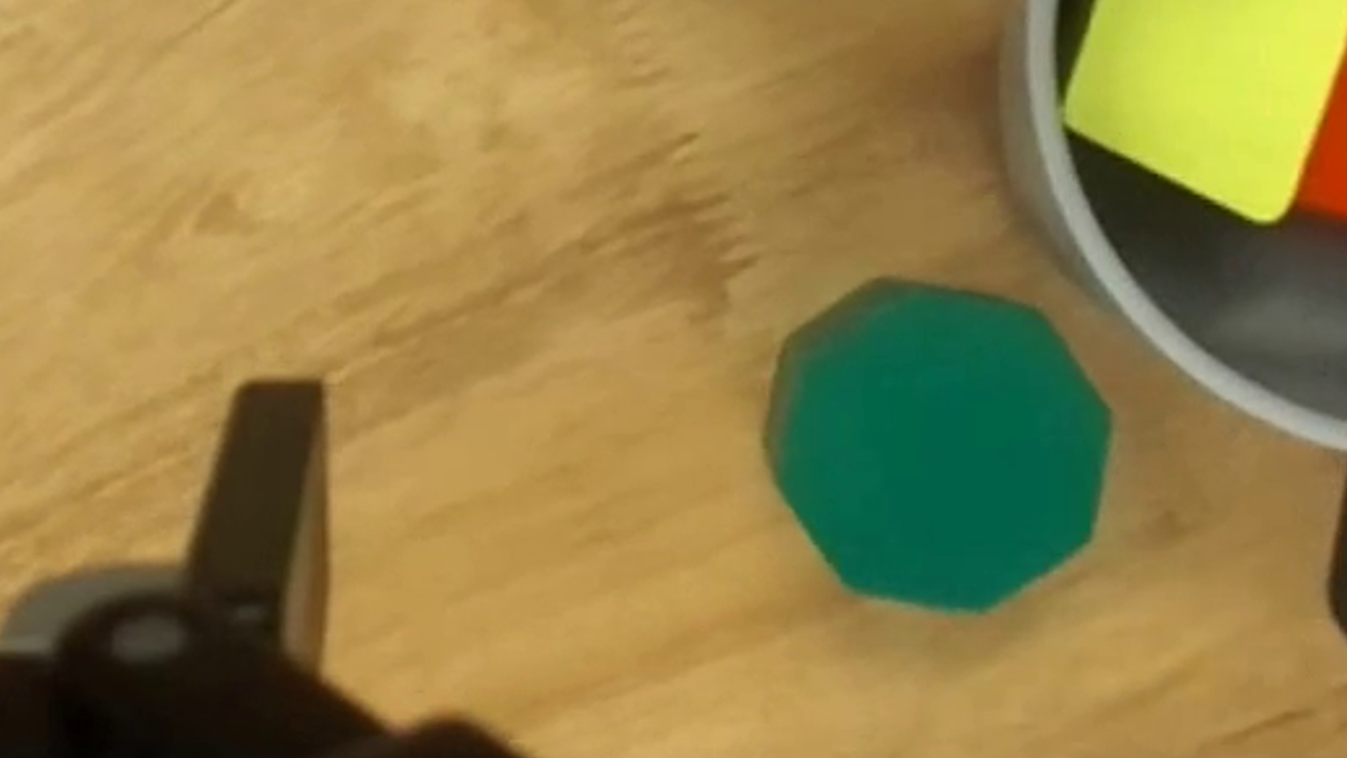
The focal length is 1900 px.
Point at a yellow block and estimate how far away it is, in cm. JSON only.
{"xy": [1210, 55], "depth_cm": 22.0}
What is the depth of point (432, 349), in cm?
26.9
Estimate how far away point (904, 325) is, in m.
0.224
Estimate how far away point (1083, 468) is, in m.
0.223
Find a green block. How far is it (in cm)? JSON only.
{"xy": [935, 406], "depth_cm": 22.4}
